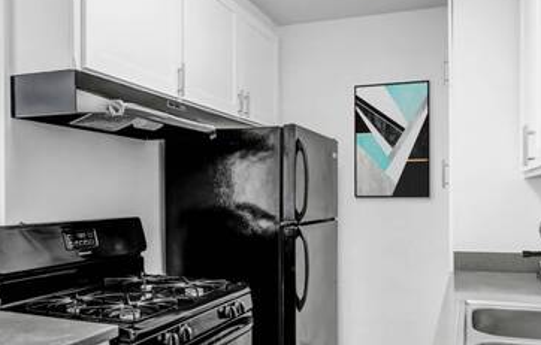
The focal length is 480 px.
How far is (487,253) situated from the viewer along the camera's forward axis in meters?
2.23

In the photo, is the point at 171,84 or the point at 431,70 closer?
the point at 171,84

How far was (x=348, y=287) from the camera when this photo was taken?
3226mm

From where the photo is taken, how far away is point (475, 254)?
2.24m

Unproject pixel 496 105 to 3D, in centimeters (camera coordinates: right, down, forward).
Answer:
(113, -33, 227)

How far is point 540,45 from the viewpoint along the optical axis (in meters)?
1.58

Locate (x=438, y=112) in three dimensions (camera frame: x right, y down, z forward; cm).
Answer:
(112, -40, 307)

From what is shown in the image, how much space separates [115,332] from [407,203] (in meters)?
2.18

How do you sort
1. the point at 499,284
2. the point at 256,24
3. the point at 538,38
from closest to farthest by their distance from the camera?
the point at 538,38 < the point at 499,284 < the point at 256,24

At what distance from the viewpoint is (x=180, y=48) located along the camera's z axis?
2256 millimetres

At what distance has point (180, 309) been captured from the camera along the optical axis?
168 cm

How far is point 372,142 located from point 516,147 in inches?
43.2

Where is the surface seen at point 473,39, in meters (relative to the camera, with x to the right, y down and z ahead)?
(1.02, -0.67, 2.33)

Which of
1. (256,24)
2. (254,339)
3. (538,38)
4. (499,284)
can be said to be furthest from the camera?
(256,24)

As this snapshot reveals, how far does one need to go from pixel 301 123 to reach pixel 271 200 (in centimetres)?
117

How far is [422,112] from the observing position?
10.2 feet

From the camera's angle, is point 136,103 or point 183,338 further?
point 136,103

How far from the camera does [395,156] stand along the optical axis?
315cm

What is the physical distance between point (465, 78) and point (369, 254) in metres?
1.38

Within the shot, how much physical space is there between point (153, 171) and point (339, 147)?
51.9 inches

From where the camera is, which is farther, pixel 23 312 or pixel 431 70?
pixel 431 70

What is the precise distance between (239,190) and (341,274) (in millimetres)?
1190

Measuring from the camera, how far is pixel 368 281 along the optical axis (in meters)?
3.18
